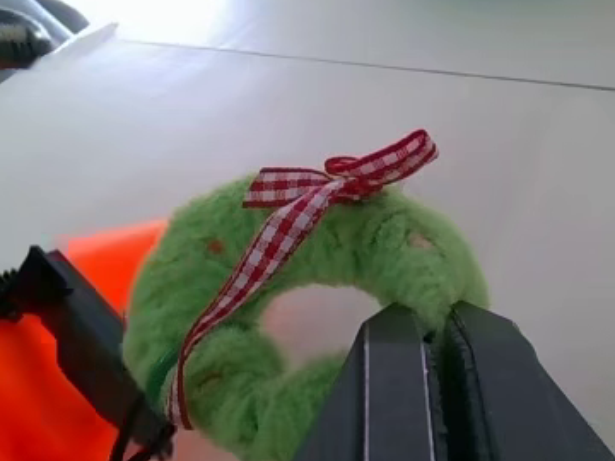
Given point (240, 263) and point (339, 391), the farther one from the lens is point (240, 263).
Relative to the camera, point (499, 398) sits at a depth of 6.7 cm.
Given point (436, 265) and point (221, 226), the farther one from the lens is point (221, 226).
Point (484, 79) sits 34.5 cm from the camera.
